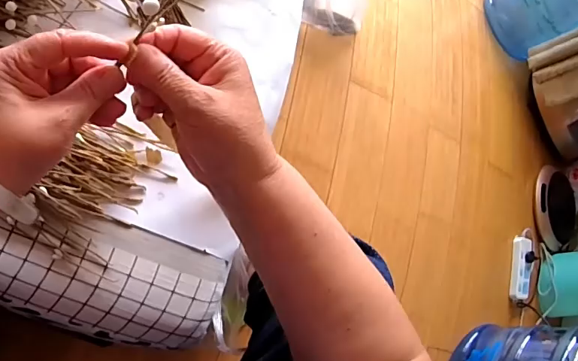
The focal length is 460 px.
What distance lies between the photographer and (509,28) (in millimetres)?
1392

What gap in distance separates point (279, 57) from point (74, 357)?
0.576 metres

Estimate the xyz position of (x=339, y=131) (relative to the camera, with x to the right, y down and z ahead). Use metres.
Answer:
(0.110, -0.101, 0.985)

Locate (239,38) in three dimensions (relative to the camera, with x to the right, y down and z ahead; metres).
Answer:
(-0.046, -0.143, 0.454)

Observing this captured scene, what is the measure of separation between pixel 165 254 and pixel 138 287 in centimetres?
3.7

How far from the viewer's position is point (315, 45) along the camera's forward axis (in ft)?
3.316

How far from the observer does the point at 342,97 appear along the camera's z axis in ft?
3.317

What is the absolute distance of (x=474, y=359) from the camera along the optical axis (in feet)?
3.163

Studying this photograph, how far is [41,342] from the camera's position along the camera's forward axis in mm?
645

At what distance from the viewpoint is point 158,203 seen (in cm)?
38.3

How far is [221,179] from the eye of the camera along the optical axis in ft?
0.966

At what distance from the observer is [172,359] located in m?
0.742

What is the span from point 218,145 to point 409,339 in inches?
7.87

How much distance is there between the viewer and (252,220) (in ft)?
0.984

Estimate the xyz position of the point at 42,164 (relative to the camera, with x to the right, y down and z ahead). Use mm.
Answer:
(-135, -8, 228)
